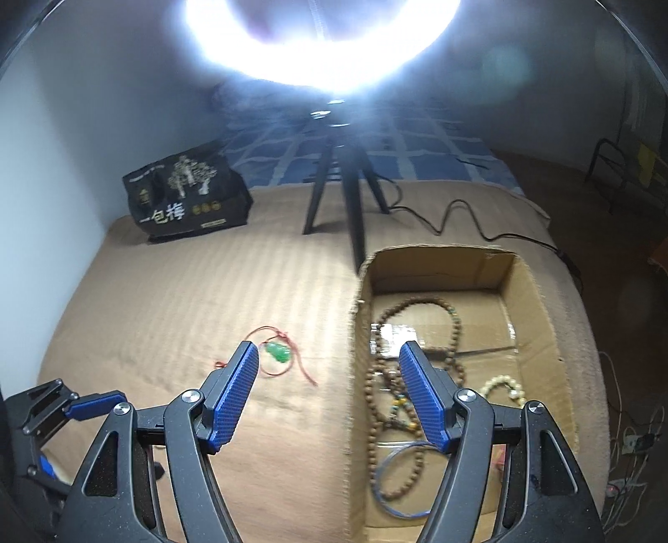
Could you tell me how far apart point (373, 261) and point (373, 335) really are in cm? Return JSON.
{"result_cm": 7.2}
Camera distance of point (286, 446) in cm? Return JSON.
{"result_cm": 19.2}
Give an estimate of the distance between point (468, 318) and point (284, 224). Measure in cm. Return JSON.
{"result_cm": 29.9}
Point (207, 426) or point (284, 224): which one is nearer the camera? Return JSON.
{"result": "point (207, 426)"}
